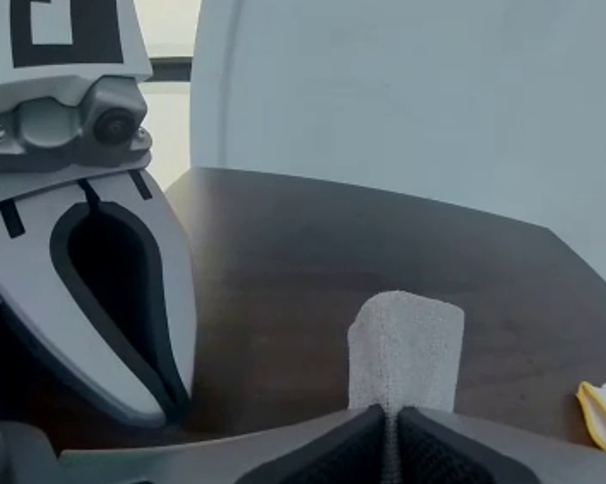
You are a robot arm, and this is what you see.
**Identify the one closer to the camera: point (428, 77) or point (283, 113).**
Point (428, 77)

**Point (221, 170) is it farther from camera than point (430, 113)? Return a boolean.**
False

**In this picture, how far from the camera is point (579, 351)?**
Around 16 cm

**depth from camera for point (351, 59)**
Around 80 cm

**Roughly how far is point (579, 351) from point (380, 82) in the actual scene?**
Around 94 cm

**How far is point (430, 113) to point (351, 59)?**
Around 33 cm

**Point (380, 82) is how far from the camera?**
Around 82 cm

